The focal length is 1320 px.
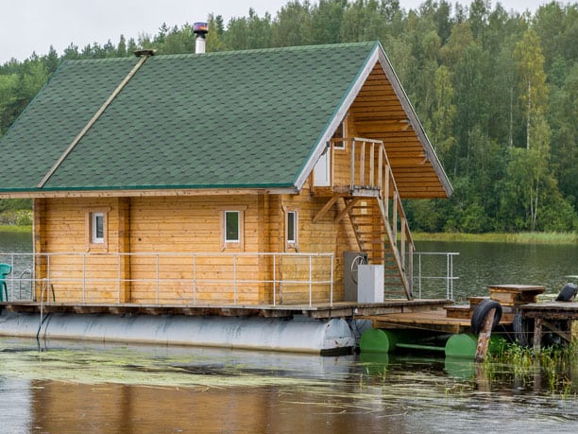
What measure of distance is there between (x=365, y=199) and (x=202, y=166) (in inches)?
189

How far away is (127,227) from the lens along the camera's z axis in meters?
29.9

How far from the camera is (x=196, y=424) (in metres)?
18.2

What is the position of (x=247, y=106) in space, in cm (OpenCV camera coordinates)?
(-95, -256, 3067)

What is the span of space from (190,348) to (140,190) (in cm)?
354

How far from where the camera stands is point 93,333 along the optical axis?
96.1 feet

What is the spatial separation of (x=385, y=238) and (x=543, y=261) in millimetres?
36523

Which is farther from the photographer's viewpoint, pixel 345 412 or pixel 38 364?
pixel 38 364

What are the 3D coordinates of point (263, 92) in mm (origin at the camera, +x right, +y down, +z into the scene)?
(-588, -2926, 31007)

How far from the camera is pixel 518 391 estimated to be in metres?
22.1

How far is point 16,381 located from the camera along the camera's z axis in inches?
905

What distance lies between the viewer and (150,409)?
1949cm

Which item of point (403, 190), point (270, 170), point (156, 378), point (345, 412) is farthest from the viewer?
point (403, 190)

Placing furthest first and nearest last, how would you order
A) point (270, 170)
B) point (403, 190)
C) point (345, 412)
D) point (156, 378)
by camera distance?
point (403, 190) > point (270, 170) > point (156, 378) > point (345, 412)

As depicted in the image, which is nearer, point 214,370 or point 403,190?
point 214,370

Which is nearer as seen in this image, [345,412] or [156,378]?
[345,412]

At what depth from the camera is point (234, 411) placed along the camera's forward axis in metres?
19.4

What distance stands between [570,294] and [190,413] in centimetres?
1252

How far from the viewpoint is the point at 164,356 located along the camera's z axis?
88.0 feet

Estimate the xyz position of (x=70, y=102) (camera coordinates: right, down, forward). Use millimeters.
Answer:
(-5537, -2894, 33482)

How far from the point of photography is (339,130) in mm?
30936

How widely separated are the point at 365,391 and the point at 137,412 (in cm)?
427

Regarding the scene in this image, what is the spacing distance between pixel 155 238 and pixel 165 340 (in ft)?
8.29
